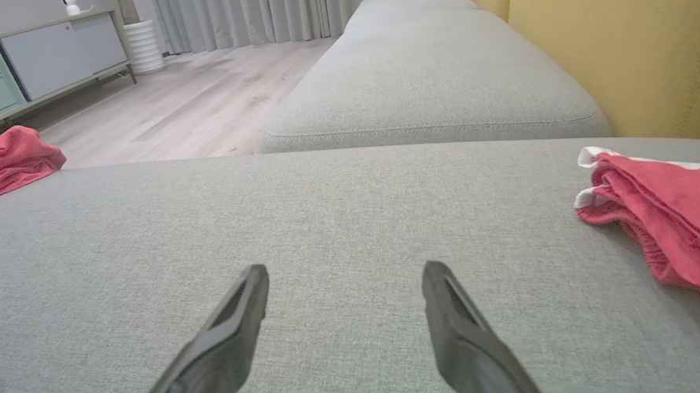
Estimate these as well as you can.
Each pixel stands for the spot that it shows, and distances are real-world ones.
Now find how far the spot at (36, 30) is from the spot at (384, 259). Reply in plain English. -> Straight-line distance, the spot at (384, 259) to the spot at (36, 30): 8.9ft.
The spot at (197, 72) is less than 20ft from camera, true? Answer yes or no. -> Yes
Please report the distance between the lens and the spot at (36, 30). Reply in plain English. -> The distance between the lens and the spot at (36, 30) is 6.9ft.
